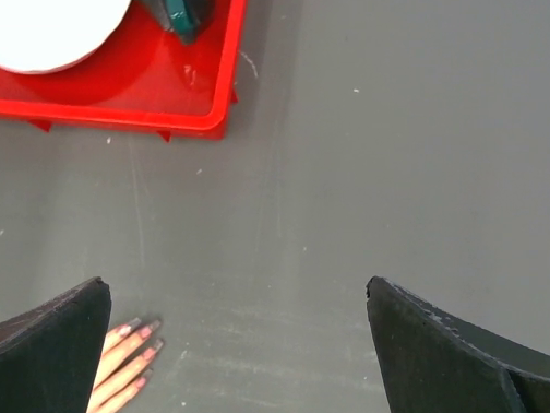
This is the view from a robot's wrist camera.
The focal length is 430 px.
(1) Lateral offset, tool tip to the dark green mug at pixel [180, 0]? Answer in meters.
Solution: Left by 0.058 meters.
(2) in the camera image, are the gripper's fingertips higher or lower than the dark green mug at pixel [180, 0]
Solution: Lower.
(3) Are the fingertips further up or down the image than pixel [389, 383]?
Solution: Up.
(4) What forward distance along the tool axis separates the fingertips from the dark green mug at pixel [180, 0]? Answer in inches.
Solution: About 12.7 inches.
